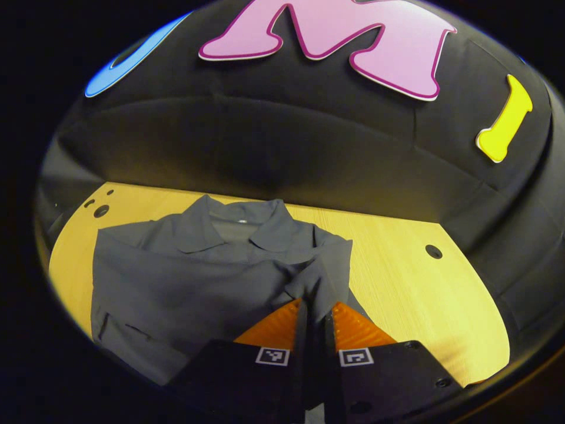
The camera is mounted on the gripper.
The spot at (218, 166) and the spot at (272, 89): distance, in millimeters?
188 millimeters
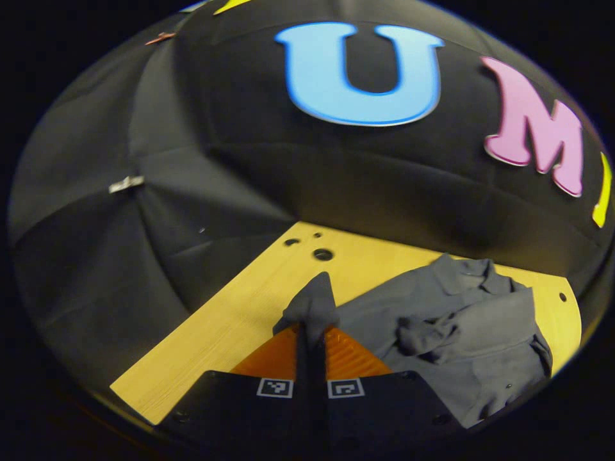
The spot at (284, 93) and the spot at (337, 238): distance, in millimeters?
430 millimeters
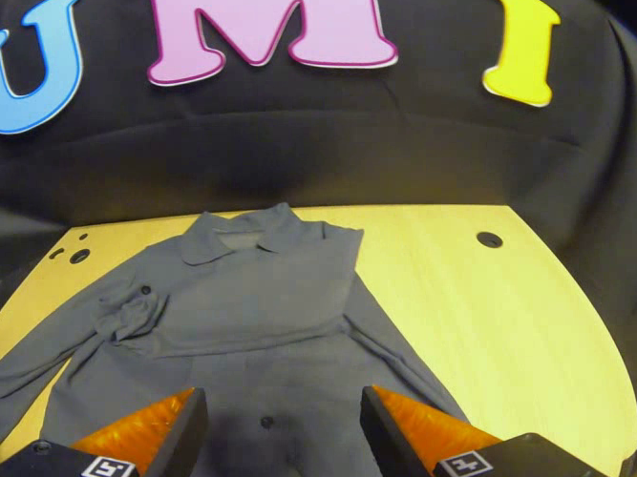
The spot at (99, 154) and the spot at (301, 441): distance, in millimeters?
591 millimeters
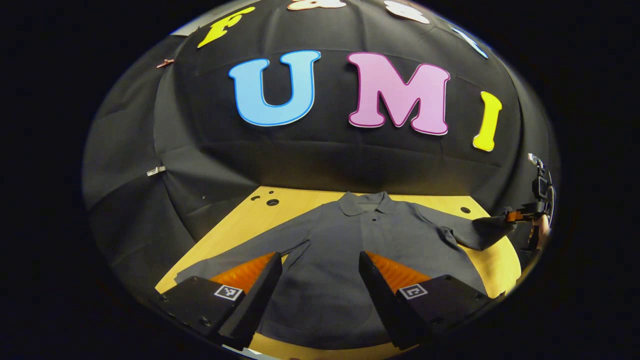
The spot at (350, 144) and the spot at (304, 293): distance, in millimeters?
499 millimeters
